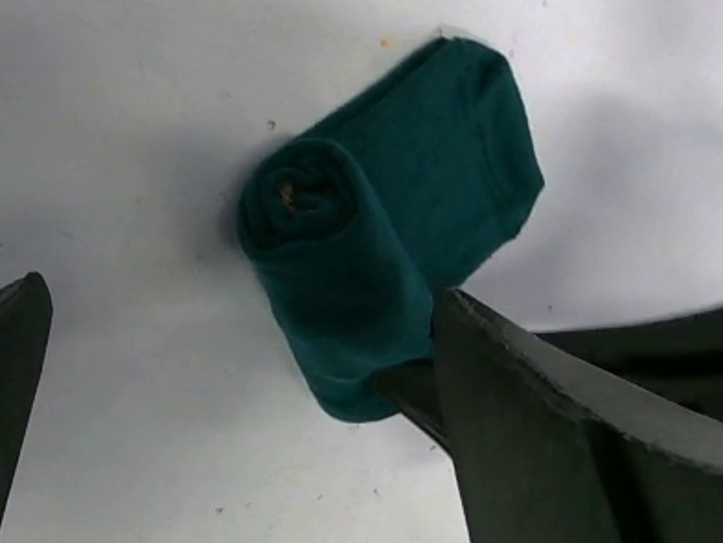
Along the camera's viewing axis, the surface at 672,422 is 86 mm out.
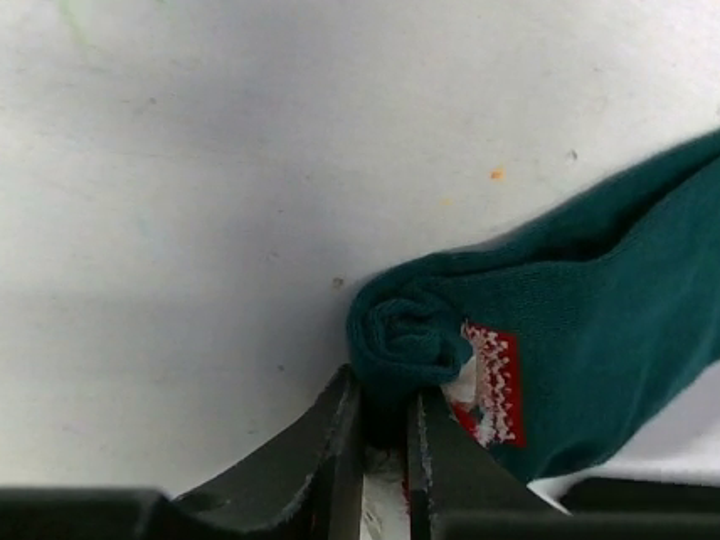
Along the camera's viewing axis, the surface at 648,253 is 170 mm out.
